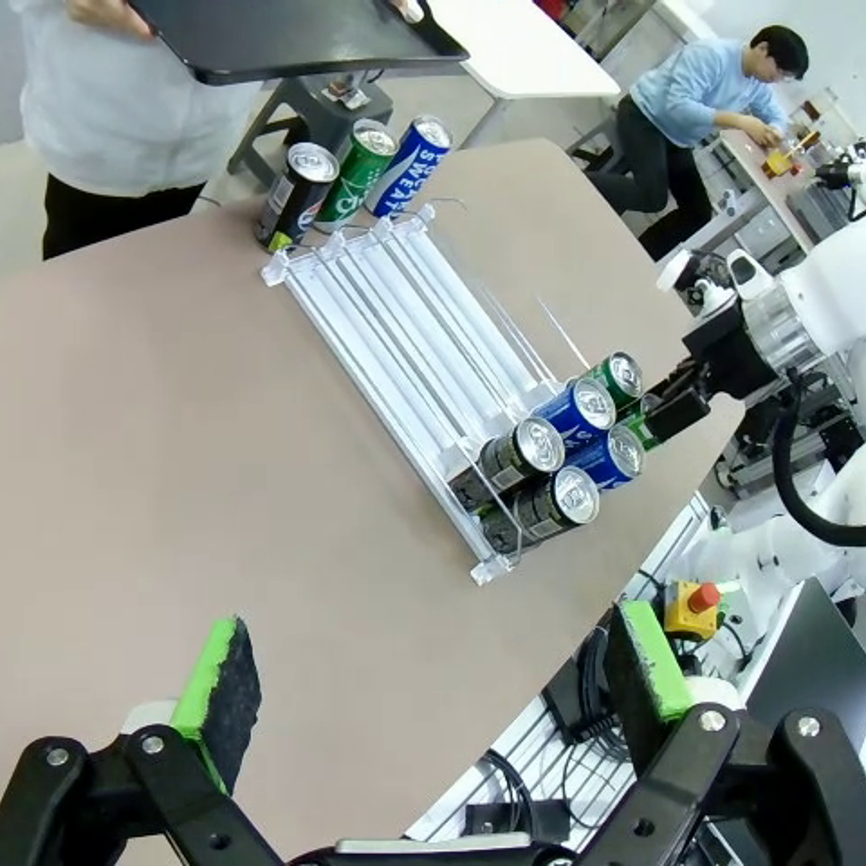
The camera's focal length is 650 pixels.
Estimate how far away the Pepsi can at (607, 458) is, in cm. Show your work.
Real span ≈ 4.7 cm
Edge pixels: (595, 441), (624, 483)
Span in pixels = √((624 − 595)² + (483 − 441)²) = 51 px
Depth = focal length × real span / span in pixels = 650 × 4.7 / 51 = 59.9 cm
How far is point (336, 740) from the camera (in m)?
0.495
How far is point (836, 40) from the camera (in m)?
2.518
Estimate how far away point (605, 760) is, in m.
0.775
